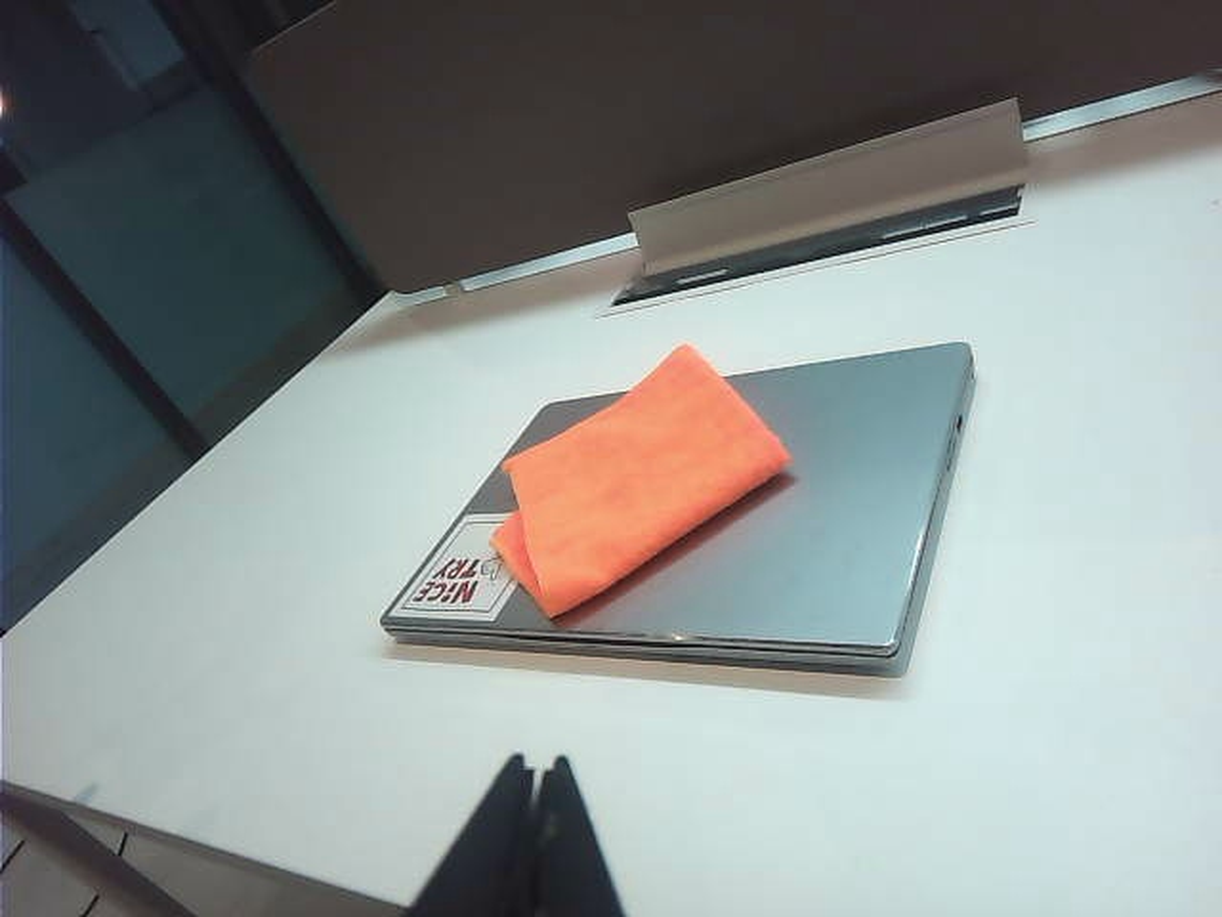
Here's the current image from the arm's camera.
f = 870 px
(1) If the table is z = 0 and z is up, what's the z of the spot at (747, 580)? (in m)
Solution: 0.019
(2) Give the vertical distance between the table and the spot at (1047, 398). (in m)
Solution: 0.000
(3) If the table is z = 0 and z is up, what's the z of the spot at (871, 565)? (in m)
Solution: 0.018
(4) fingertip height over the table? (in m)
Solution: 0.226
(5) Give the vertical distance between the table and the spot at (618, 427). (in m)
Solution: 0.039
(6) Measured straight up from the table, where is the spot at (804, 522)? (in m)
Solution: 0.019
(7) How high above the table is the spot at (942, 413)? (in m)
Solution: 0.019
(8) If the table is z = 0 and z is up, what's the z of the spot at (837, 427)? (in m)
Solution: 0.020
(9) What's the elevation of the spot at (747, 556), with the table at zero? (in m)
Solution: 0.019
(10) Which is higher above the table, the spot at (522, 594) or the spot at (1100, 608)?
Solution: spot at (522, 594)
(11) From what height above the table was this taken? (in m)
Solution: 0.297
